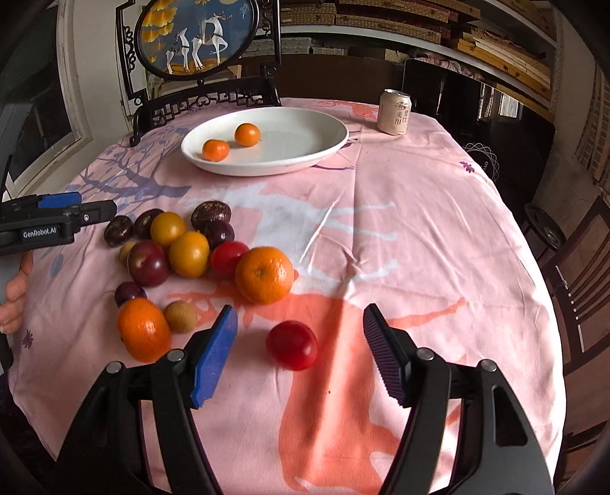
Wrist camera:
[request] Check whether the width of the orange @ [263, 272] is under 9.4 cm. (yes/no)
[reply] Yes.
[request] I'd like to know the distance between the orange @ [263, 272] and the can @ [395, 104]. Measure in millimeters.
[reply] Close to 413 mm.
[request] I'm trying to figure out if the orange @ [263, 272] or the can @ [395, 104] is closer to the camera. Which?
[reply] It's the orange.
